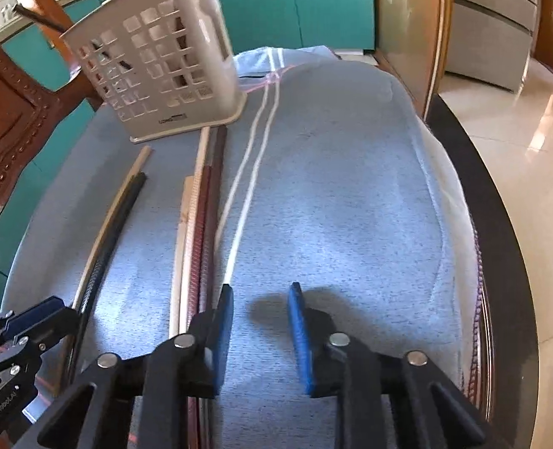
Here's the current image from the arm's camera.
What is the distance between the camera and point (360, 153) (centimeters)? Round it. approx. 17 centimeters
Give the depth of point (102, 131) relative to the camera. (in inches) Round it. approx. 10 inches
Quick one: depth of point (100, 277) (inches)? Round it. approx. 6 inches
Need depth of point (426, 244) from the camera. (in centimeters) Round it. approx. 12 centimeters
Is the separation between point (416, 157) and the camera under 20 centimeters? yep
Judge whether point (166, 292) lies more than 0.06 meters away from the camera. yep
